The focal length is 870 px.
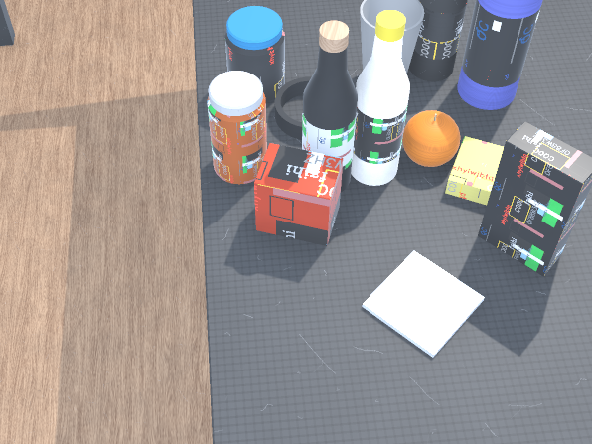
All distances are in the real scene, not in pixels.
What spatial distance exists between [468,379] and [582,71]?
1.661 feet

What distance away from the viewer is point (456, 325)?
938mm

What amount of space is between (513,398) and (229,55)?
1.749ft

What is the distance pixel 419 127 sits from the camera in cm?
104.1

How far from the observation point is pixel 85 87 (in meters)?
2.129

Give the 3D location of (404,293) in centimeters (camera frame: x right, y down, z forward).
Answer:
(12.0, 7.9, 96.2)

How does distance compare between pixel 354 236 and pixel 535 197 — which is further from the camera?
pixel 354 236

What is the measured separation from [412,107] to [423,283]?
27.8 centimetres

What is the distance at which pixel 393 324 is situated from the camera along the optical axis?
36.94 inches

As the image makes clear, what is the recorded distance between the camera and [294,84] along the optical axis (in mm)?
1135

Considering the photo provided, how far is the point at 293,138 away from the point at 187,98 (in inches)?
41.37

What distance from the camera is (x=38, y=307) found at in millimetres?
1746

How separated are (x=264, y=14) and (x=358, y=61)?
0.169 meters

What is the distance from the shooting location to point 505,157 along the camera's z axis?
904 mm

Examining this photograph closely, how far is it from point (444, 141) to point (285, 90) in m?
0.223

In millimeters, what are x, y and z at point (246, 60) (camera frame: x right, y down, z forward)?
(-61, -201, 1079)

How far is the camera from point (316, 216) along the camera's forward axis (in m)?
0.967

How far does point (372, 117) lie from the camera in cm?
97.2

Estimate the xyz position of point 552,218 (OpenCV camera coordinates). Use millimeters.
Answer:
(266, -4, 913)
